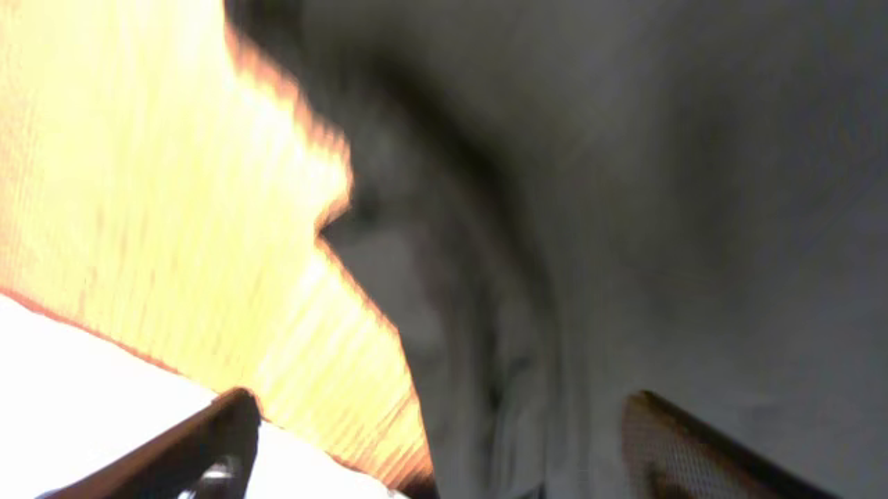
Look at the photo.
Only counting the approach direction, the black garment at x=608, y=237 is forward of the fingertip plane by 0.085 metres.
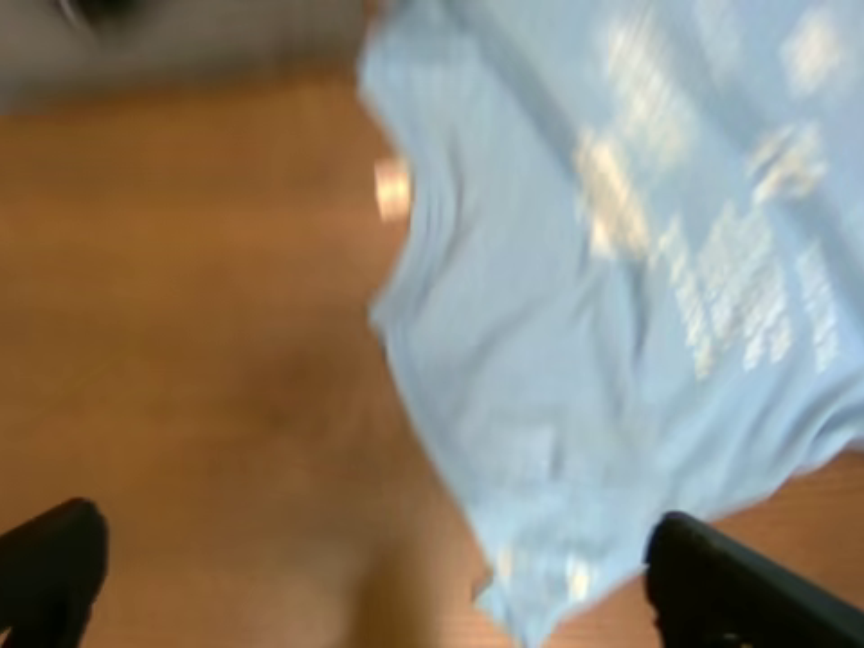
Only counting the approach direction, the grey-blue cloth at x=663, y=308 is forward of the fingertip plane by 0.315 metres.
